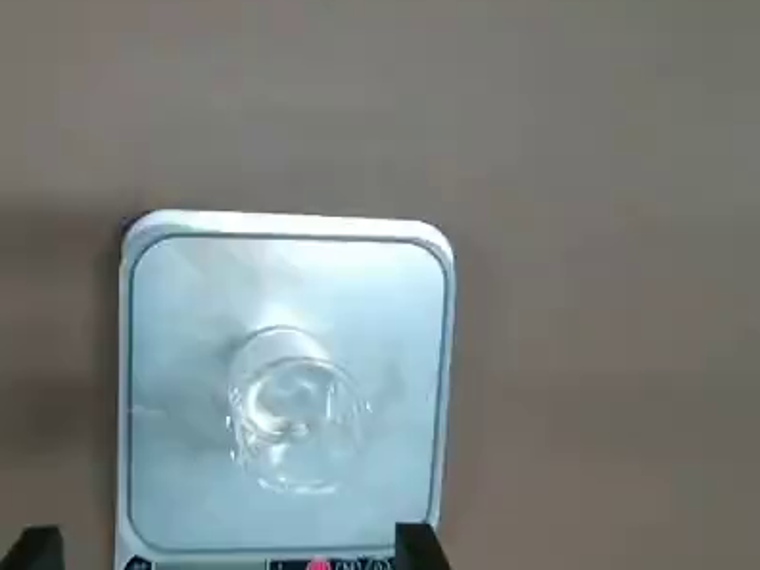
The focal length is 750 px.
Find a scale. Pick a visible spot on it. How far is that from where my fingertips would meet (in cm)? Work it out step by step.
Where the fingertips would meet: at (234, 542), depth ≈ 15.6 cm
Scale: at (286, 336), depth ≈ 31.3 cm
Ahead = object depth - fingertip depth = 31.3 - 15.6 = 15.7 cm
Right of the fingertips ≈ 1.4 cm
Down from the fingertips ≈ -3.1 cm
Total distance = sqrt(ahead^2 + right^2 + down^2) = sqrt(15.7^2 + 1.4^2 + (-3.1)^2) = 16.1 cm
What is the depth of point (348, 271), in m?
0.31
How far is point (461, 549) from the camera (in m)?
0.38
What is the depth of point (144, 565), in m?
0.34
